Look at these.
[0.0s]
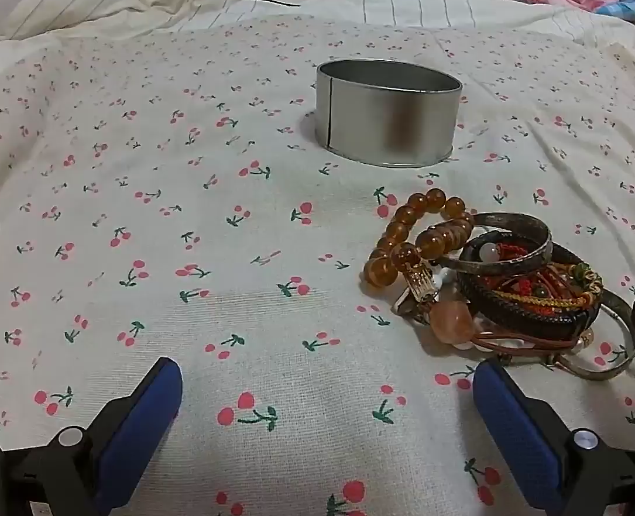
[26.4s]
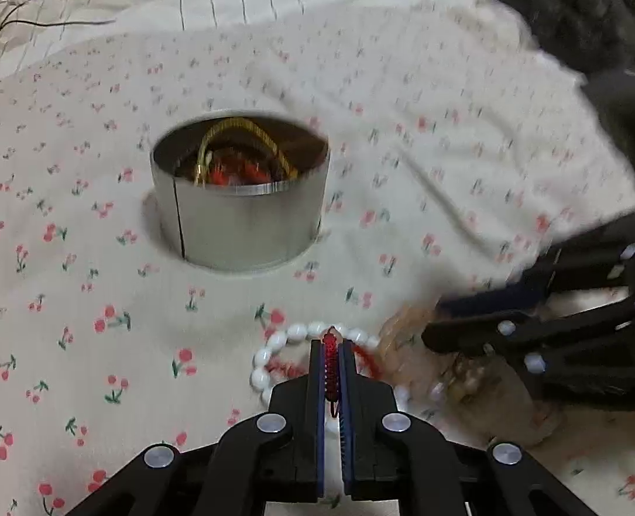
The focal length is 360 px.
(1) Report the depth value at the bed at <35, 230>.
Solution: 178 millimetres
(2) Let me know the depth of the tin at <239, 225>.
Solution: 165 millimetres
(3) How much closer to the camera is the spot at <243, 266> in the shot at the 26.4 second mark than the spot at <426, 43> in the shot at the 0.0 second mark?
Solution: 236 millimetres
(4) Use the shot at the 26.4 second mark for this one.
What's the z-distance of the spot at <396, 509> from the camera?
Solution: 110 millimetres
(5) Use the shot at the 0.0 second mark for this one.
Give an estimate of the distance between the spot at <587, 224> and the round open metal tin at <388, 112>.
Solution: 144 millimetres
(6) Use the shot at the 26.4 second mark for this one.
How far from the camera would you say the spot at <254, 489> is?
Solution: 60 millimetres
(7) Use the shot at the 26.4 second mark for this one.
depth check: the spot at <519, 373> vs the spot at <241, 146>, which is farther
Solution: the spot at <241, 146>
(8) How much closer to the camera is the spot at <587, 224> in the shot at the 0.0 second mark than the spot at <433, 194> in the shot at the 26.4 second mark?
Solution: 57 millimetres
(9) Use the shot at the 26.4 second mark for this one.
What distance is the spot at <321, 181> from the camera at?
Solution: 185 millimetres
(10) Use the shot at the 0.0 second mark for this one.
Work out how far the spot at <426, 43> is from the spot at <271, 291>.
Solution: 447 millimetres
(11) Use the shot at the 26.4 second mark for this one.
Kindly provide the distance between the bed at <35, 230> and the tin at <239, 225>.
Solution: 146 millimetres
